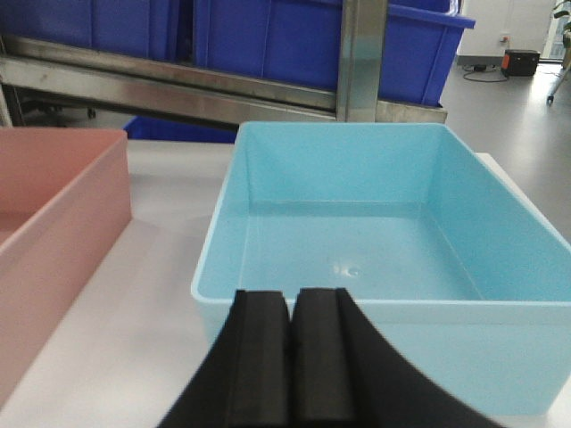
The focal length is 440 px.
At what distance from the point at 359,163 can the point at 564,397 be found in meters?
0.297

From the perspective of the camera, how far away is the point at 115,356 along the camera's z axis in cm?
33.0

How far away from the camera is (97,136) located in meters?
0.487

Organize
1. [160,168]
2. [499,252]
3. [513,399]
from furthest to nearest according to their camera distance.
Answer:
[160,168], [499,252], [513,399]

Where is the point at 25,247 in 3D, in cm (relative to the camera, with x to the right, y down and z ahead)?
(-18.3, 3.4, 31.4)

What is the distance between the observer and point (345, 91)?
2.237 ft

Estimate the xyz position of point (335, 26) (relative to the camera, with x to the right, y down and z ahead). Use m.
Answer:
(0.077, -0.263, 0.673)

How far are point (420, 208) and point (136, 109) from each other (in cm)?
48.2

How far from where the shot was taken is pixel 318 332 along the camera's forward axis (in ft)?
0.302

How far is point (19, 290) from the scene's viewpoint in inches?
12.33

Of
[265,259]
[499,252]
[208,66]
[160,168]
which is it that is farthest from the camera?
[208,66]

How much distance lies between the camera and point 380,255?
44.6 centimetres

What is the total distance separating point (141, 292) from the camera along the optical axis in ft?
1.279

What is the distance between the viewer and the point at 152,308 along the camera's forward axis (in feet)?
1.218

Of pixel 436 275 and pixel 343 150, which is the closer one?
pixel 436 275

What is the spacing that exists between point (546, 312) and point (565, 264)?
61 millimetres

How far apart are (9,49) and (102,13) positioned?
0.488 ft

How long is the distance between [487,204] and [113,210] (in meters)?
0.363

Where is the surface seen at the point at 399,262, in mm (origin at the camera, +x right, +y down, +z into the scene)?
(112, 62, 434)

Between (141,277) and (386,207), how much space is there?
289 mm

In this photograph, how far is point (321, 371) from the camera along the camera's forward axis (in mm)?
81

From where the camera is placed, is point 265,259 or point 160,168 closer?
point 265,259

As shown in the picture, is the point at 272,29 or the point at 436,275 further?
the point at 272,29
